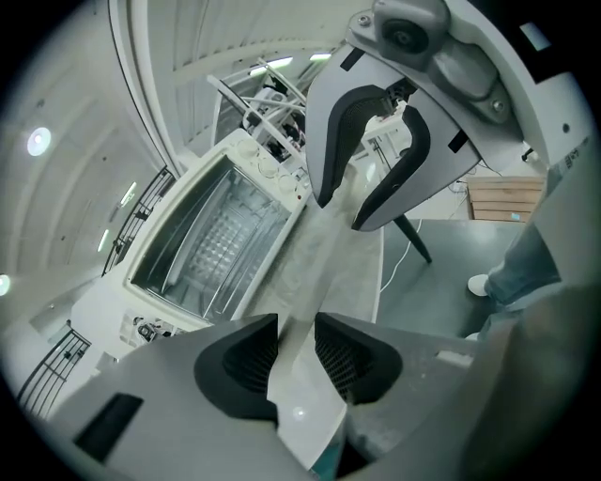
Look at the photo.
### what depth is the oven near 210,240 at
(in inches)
Estimated at 17.2 inches.

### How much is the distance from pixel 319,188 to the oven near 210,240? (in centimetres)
About 46.2 centimetres, straight-line.

